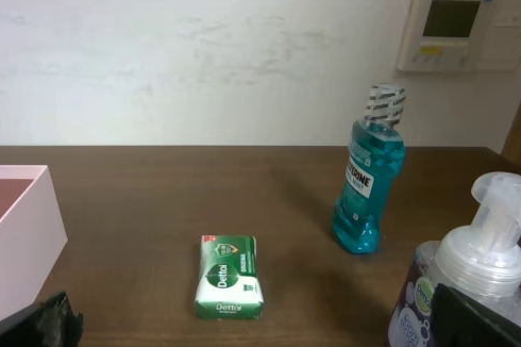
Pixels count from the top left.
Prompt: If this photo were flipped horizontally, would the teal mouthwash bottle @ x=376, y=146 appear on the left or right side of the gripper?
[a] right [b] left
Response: [b] left

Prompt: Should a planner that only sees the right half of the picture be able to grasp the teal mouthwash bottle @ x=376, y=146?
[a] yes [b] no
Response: [a] yes

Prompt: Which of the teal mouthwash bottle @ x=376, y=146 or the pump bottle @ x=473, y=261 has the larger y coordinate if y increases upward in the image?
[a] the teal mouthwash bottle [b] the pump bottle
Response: [a] the teal mouthwash bottle

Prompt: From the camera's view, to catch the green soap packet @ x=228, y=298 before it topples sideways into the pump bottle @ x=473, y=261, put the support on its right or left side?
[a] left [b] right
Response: [b] right

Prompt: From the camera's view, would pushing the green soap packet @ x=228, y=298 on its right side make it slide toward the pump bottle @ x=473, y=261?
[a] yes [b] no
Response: [b] no

